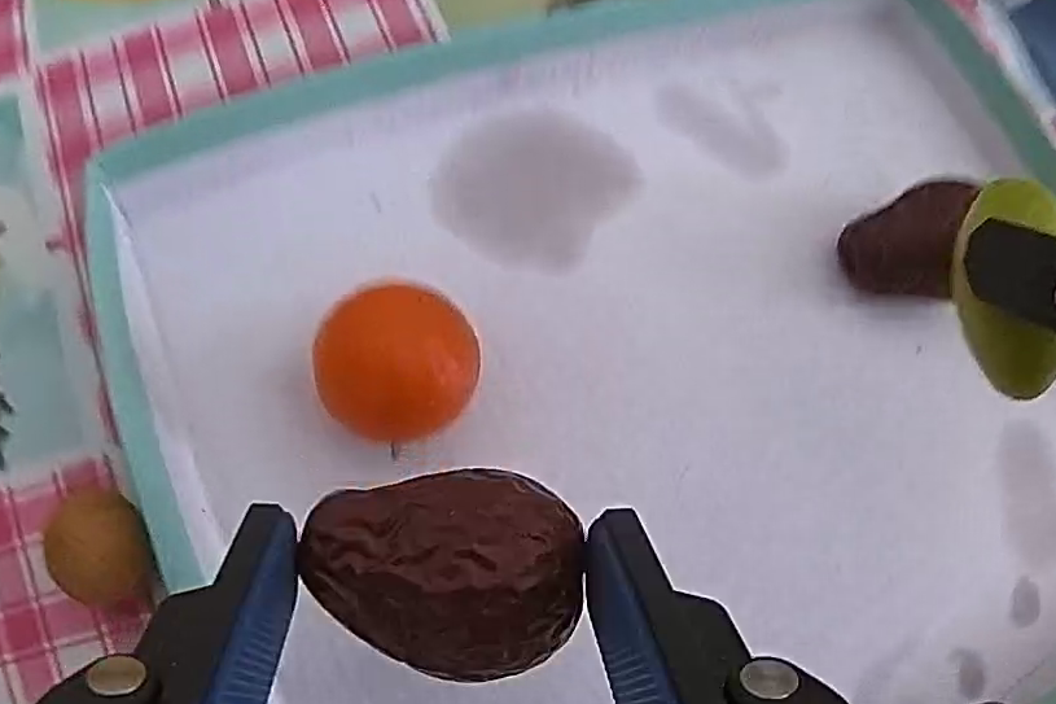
From the camera's view, which side of the green fruit at pixel (1019,359) should I push, left or right, to slide it away from the orange at pixel (393,359)?
A. left B. right
-> A.
If a printed copy of the photo were rotated by 180 degrees once, where would the green fruit at pixel (1019,359) be, left or right?
A. right B. left
-> B.
